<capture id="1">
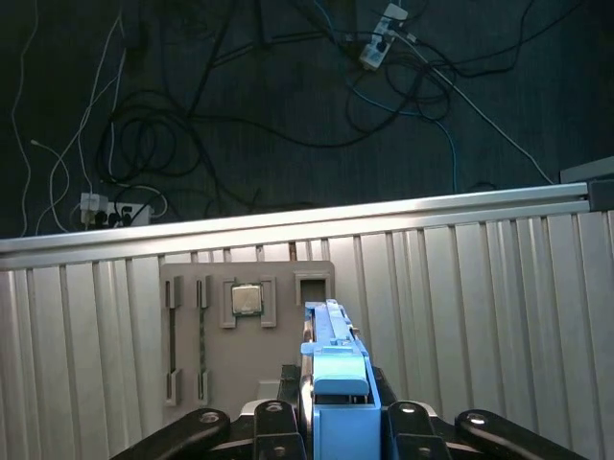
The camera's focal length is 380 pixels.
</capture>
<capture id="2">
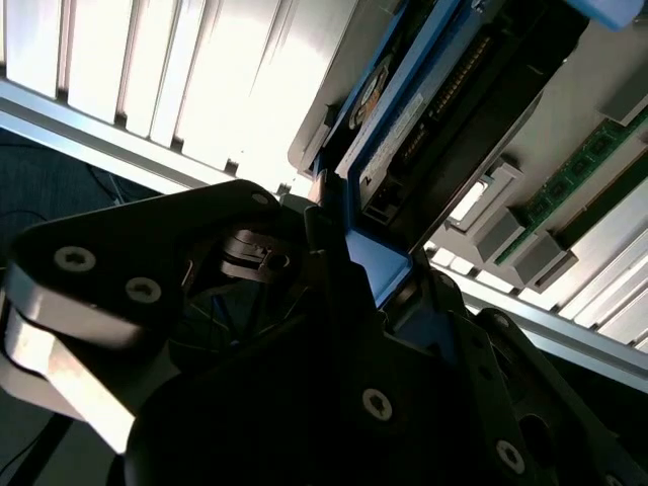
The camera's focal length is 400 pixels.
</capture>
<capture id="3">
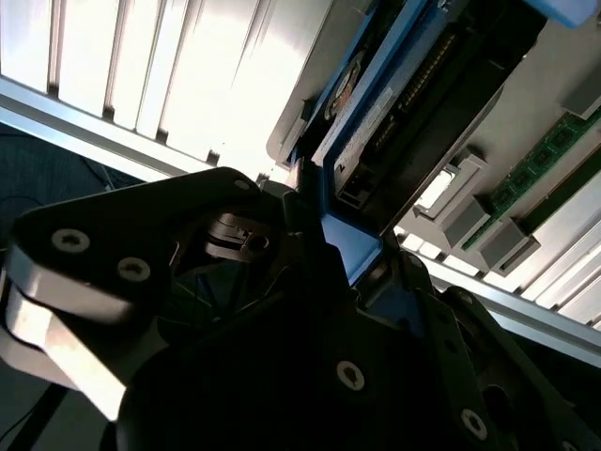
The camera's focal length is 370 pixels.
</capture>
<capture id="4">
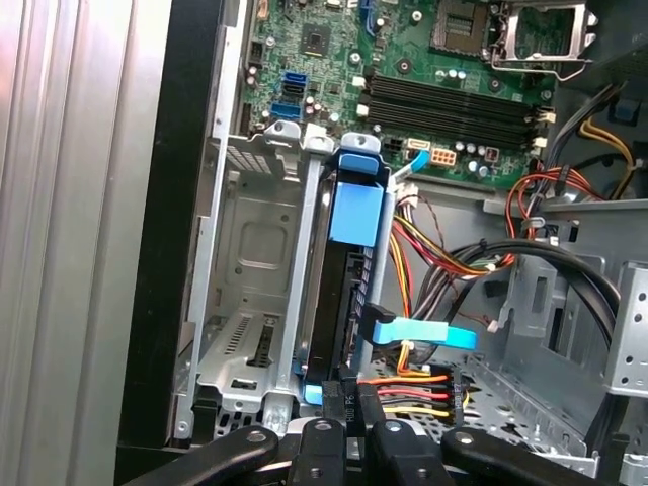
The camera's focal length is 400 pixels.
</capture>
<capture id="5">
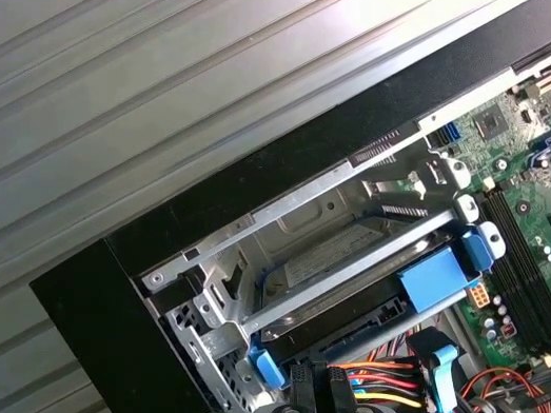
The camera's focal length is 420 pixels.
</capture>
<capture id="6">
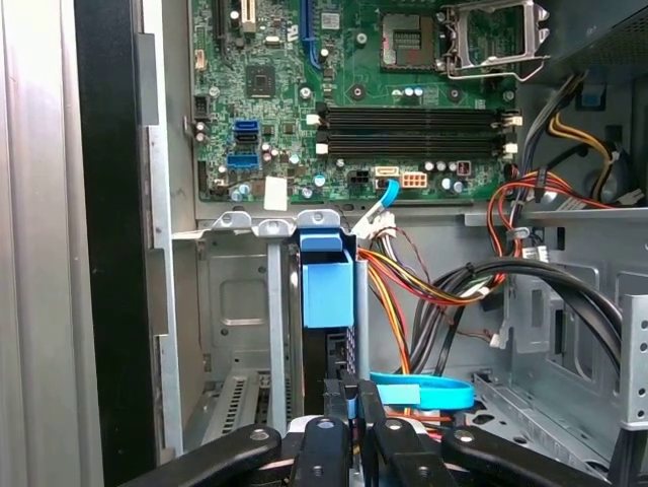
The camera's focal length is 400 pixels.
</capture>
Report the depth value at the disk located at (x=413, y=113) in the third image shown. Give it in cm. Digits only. 10.4
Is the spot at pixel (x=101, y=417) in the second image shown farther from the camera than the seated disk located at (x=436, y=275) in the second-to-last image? No
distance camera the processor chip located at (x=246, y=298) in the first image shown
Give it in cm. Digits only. 44.0
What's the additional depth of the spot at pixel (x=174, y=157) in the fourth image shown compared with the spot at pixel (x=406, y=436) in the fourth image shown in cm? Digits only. 4.8
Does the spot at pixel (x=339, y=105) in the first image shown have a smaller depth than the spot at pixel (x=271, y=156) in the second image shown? No
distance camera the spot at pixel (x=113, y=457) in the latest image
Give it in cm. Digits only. 14.5
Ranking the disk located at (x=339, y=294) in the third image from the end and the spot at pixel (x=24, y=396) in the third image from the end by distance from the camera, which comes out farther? spot at pixel (x=24, y=396) in the third image from the end
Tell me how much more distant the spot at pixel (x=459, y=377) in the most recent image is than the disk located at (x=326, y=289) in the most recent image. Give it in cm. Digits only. 17.5
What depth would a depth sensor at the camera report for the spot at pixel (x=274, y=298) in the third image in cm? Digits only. 8.5
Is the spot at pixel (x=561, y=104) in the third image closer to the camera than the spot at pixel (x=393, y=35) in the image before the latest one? Yes
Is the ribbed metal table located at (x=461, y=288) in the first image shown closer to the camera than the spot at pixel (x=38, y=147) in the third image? Yes
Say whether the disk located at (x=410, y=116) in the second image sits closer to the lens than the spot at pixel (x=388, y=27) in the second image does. Yes
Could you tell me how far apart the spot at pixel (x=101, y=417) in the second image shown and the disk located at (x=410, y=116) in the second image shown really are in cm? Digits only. 10.7
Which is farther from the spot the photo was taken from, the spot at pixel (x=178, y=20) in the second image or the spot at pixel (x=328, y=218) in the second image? spot at pixel (x=178, y=20) in the second image
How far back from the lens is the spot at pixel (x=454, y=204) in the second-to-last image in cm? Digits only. 18.3
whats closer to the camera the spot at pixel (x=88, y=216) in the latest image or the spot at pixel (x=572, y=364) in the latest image spot at pixel (x=88, y=216) in the latest image
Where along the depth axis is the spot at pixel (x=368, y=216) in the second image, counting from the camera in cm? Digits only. 12.8
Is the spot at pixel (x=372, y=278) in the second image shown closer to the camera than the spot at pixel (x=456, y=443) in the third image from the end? No
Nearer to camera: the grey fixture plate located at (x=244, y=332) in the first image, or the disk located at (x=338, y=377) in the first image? disk
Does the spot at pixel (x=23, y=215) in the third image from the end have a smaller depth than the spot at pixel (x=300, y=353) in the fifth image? No
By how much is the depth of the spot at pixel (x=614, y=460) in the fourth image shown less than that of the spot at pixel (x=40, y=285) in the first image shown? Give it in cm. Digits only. 26.4
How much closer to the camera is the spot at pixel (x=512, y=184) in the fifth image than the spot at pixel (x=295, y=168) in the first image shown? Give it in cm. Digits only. 97.8
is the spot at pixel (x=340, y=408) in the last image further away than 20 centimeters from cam No
